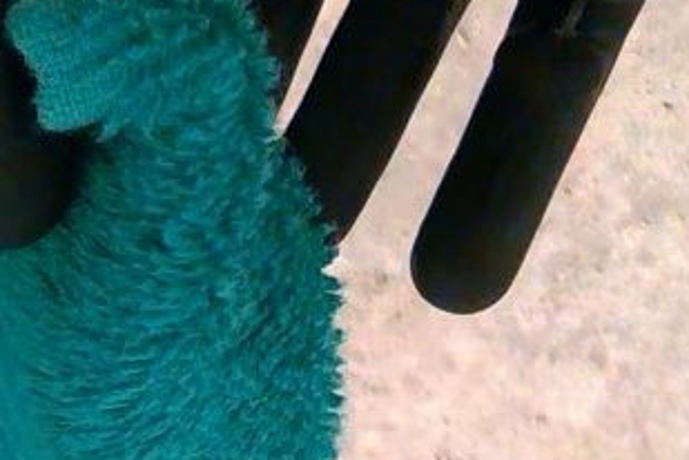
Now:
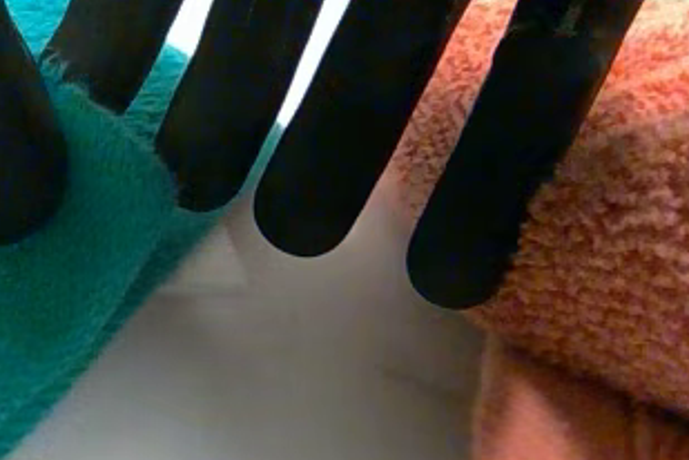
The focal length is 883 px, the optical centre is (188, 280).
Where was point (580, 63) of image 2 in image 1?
on the gripper
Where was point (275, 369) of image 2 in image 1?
out of view
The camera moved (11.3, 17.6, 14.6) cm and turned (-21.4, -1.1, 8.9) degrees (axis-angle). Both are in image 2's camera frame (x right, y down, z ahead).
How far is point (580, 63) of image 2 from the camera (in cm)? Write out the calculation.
Same point in image 1: it moves with the camera, so can't triangulate
Depth ≈ 11.2 cm
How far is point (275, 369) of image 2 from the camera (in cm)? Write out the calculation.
Same point in image 1: out of view, so can't triangulate
Depth ≈ 14.3 cm
